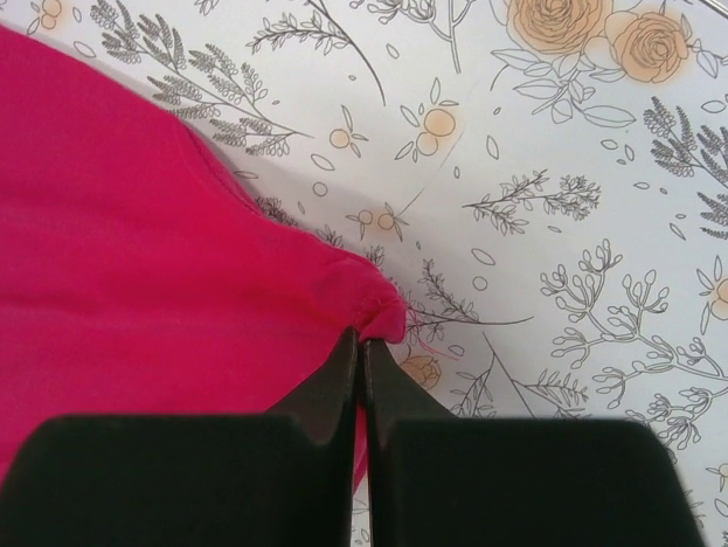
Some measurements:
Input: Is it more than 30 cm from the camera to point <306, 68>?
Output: No.
